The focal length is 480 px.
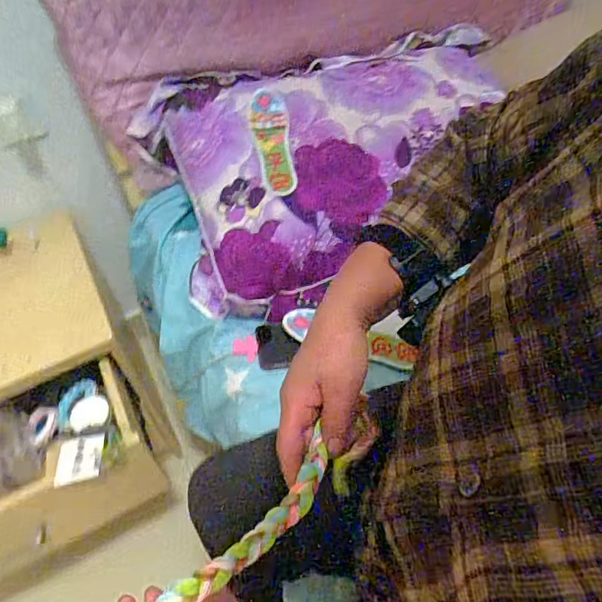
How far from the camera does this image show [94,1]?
70.7 centimetres

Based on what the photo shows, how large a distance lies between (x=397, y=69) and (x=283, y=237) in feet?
1.56

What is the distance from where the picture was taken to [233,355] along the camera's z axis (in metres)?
0.71

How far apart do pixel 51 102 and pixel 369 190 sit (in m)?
0.56

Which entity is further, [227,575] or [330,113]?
[330,113]

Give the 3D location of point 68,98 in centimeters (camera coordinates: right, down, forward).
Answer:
(-39.3, -34.3, 79.3)

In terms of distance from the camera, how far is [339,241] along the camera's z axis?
0.78 meters

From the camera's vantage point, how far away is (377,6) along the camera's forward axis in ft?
3.13

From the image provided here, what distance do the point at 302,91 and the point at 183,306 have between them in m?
0.45

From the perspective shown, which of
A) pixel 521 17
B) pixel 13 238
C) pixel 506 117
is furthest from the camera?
pixel 521 17

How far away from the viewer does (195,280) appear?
0.78 metres

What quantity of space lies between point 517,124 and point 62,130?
791 mm

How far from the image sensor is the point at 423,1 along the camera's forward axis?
1018 mm

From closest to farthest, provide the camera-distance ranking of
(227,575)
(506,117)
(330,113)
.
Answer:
(227,575) → (506,117) → (330,113)

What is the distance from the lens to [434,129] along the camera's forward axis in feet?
2.80

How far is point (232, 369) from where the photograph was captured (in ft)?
2.31

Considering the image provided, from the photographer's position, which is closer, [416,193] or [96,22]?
[416,193]

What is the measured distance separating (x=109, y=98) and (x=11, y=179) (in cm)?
25.9

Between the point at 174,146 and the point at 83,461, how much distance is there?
1.703 feet

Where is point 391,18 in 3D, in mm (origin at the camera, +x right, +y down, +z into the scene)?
(194, -601, 1007)

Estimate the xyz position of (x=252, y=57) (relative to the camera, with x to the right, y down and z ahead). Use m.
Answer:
(-0.099, -0.503, 0.971)

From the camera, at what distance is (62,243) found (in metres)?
1.00

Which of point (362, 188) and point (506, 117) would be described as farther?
point (362, 188)
